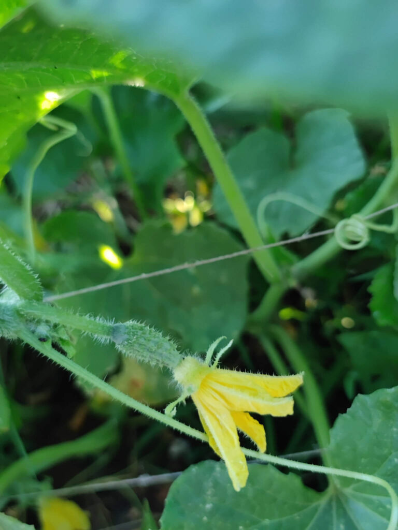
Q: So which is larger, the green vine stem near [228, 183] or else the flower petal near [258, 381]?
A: The green vine stem.
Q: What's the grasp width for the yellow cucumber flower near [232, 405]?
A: 38 millimeters.
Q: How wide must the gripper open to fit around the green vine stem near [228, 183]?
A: 6 millimeters.
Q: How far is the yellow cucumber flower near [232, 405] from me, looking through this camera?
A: 261 millimeters.
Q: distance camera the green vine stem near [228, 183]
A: 313 millimeters.
